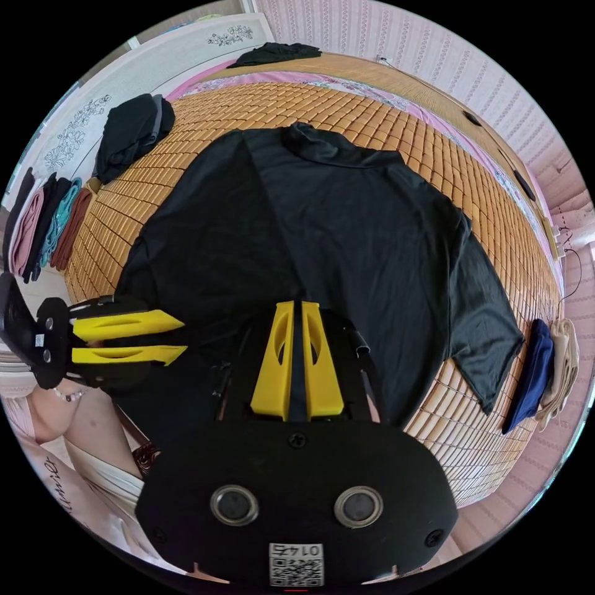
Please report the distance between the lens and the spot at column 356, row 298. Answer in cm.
It's 21.3 centimeters away.
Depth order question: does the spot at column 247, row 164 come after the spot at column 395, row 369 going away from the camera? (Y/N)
Y
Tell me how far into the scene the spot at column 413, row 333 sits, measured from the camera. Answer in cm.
20.5 centimeters from the camera.
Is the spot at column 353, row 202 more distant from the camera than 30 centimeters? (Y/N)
N
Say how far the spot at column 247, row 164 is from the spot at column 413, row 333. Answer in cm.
About 38.1 centimeters.
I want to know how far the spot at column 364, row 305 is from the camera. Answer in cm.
Roughly 21.1 centimeters.
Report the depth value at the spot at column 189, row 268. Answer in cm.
22.1 centimeters, roughly.
